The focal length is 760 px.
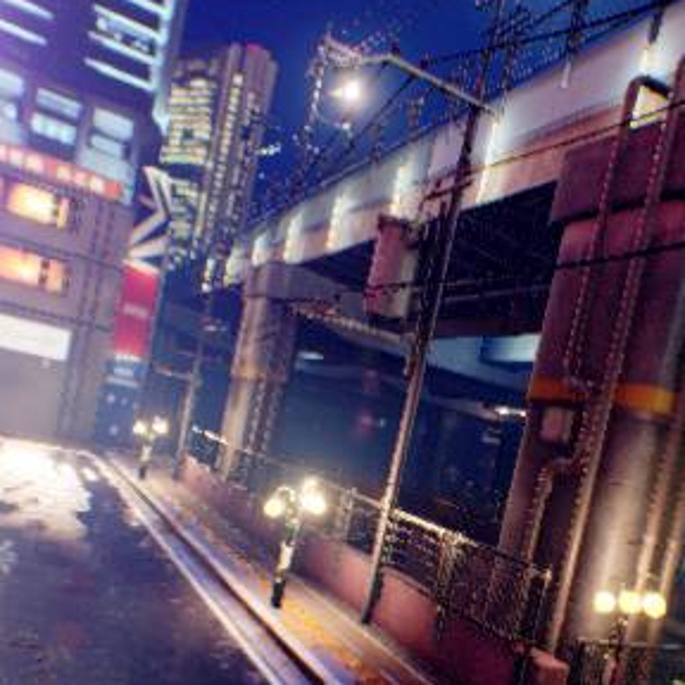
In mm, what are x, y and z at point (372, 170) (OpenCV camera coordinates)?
(1178, -5205, 25988)

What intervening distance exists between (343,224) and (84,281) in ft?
58.7

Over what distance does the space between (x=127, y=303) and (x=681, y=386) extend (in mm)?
34812

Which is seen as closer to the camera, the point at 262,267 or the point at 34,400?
the point at 262,267

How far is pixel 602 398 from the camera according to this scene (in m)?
11.2

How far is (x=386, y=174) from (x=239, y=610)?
1507 centimetres

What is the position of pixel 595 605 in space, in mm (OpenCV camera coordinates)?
(3569, 3674, 9883)

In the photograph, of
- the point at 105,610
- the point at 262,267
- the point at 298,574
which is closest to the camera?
the point at 105,610

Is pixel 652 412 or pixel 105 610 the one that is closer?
pixel 652 412

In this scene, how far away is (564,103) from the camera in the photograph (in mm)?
16392

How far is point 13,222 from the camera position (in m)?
39.7

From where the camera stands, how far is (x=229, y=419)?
3317cm

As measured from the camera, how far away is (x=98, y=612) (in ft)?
40.7

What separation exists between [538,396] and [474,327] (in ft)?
42.9

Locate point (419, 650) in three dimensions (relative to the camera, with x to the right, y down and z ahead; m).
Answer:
(1.26, 5.12, 11.96)

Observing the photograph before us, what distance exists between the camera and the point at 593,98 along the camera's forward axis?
50.7ft

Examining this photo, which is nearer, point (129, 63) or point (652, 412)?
point (652, 412)

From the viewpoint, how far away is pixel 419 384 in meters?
14.0

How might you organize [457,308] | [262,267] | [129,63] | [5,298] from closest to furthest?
[457,308] → [262,267] → [5,298] → [129,63]

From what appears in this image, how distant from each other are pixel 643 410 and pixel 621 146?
4451 millimetres

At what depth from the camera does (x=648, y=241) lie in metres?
11.5

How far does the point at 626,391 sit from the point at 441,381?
24156 millimetres

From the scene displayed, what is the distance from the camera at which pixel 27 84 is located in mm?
66984
